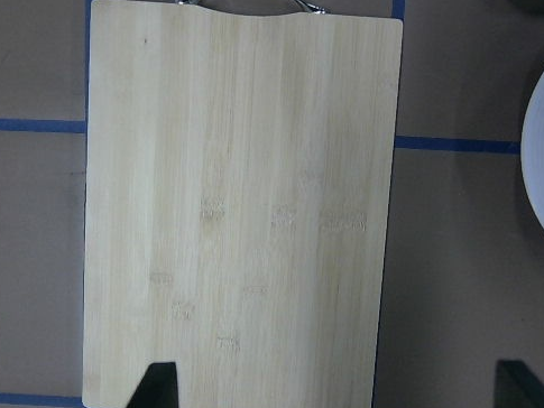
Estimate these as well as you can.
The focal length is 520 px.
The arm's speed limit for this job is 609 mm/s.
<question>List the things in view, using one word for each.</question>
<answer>board, tape, plate, table, handle, gripper</answer>
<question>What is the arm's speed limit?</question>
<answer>609 mm/s</answer>
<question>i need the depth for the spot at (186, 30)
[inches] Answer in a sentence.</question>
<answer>It's about 15.9 in away.</answer>
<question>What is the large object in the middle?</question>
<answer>a wooden cutting board</answer>
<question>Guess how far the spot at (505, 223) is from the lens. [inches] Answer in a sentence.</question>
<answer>The camera is 16.9 in from the spot at (505, 223).</answer>
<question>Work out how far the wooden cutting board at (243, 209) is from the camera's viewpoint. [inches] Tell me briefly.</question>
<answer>Around 16.6 in.</answer>
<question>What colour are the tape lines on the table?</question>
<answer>blue</answer>
